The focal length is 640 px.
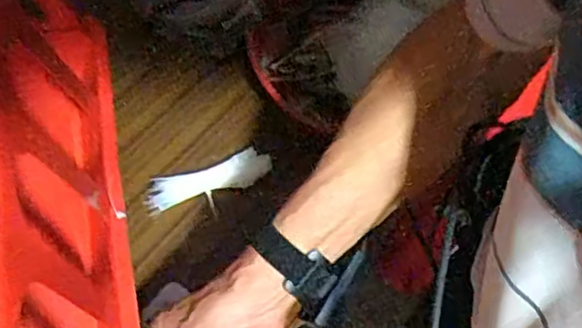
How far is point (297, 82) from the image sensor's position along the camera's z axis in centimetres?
70.4

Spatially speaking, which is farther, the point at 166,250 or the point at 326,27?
the point at 326,27

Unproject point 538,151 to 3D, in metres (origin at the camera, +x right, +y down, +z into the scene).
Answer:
(0.114, -0.006, 0.293)

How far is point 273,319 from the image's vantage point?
0.458 m

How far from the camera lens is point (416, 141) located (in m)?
0.425

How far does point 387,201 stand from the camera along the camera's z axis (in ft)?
1.456

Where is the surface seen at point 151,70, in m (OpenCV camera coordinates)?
(-0.157, -0.105, 0.719)

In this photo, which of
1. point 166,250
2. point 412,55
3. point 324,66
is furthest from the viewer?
point 324,66

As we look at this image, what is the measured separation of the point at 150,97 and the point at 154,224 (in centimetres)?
14.8

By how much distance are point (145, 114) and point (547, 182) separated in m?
0.500

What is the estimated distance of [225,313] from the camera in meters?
0.447

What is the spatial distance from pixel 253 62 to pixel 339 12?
4.90 inches

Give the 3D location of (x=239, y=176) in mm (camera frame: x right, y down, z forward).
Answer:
(-54, 13, 667)

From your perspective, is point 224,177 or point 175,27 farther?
point 175,27

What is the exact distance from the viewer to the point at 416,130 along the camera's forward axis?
42.1 centimetres

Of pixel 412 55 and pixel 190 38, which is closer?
pixel 412 55

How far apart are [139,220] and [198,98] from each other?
15.7 cm

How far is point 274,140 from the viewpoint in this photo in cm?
69.2

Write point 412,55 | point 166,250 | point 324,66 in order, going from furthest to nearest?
point 324,66 > point 166,250 > point 412,55

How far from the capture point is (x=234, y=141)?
0.702 m

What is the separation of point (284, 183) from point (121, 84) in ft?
0.696

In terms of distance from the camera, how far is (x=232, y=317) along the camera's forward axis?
447mm

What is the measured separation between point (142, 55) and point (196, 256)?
238 mm
